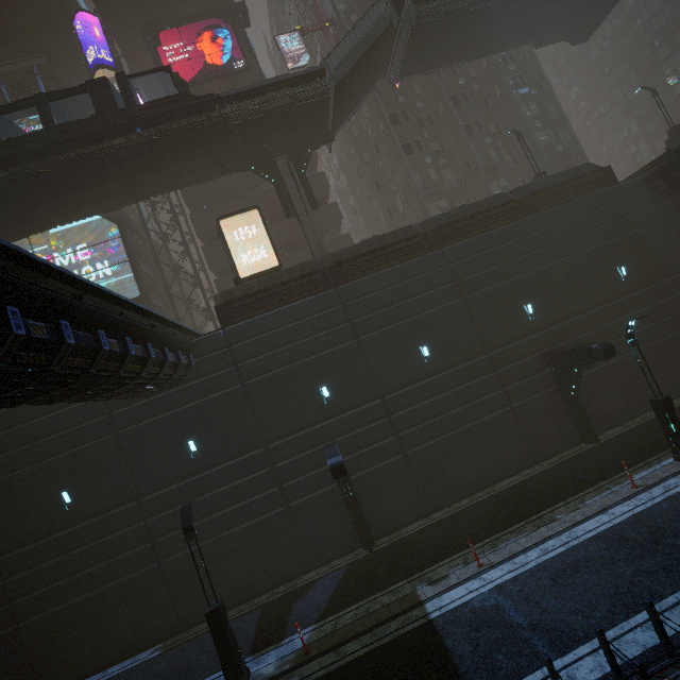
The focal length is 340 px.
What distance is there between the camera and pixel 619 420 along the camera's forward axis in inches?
698

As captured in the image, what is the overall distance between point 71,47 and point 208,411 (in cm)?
4051

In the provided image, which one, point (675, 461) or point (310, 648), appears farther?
point (675, 461)

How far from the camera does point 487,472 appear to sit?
55.1 feet

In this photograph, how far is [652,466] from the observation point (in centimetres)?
1316

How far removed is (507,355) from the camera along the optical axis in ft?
57.3

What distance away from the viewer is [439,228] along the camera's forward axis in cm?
1873

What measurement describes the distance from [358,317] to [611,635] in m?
13.5

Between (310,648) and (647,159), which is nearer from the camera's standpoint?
(310,648)

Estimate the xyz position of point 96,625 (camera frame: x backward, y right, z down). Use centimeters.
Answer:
(-1458, -1046, 1223)

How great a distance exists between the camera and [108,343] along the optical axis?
366 inches

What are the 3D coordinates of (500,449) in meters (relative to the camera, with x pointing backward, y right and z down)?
(-17.00, 8.05, 5.50)

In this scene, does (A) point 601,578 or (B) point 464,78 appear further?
(B) point 464,78

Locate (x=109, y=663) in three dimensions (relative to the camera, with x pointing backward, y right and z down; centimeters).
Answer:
(-1457, -986, 1386)

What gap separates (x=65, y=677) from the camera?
46.7 ft

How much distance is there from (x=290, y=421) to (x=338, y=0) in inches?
1461

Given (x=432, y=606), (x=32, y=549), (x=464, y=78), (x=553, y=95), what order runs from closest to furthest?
(x=432, y=606) → (x=32, y=549) → (x=464, y=78) → (x=553, y=95)

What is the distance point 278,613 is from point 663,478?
15230 mm

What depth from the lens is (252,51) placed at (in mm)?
28844

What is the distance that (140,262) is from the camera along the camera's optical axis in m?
29.3

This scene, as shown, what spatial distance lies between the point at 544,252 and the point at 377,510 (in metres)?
16.0

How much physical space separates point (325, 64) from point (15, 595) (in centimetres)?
2958

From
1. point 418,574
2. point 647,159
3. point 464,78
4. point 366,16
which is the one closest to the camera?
point 418,574
